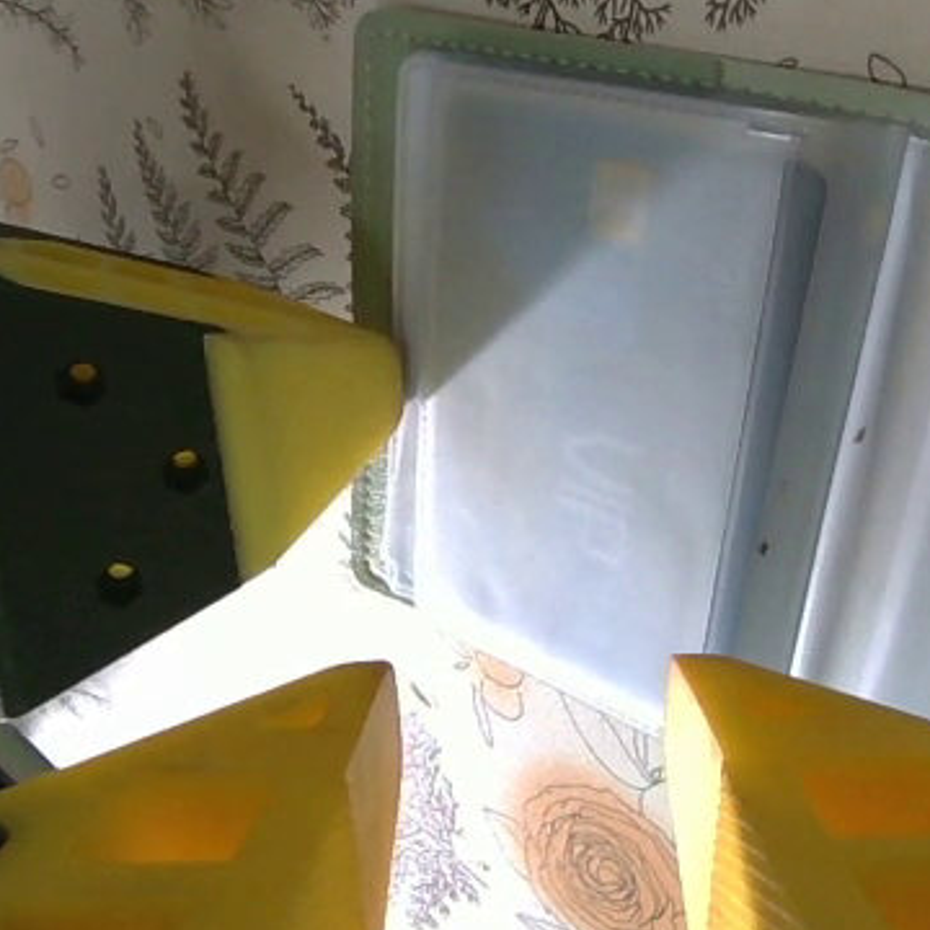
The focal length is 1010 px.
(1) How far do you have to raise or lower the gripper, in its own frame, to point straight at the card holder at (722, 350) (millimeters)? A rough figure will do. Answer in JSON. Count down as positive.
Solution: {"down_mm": -14}
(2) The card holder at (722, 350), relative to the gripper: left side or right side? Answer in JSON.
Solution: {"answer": "right"}
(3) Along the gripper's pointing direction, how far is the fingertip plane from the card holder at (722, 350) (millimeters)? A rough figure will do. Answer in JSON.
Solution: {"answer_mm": 46}
